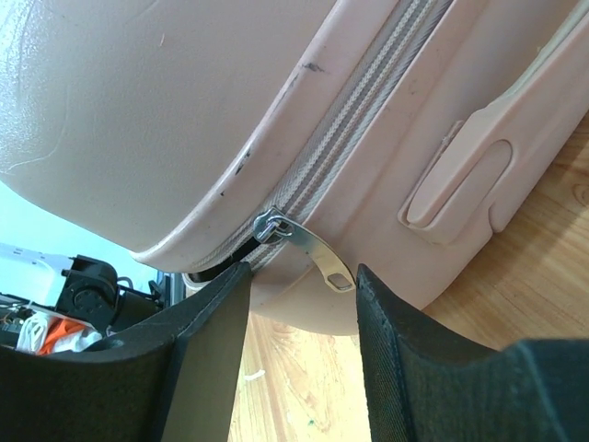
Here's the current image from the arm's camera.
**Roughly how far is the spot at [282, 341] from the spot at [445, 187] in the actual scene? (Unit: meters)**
About 0.230 meters apart.

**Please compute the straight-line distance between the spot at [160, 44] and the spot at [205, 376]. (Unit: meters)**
approx 0.092 meters

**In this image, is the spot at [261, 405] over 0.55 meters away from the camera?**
no

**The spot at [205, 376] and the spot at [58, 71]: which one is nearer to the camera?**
The spot at [205, 376] is closer to the camera.

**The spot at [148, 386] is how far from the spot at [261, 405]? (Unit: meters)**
About 0.274 meters.

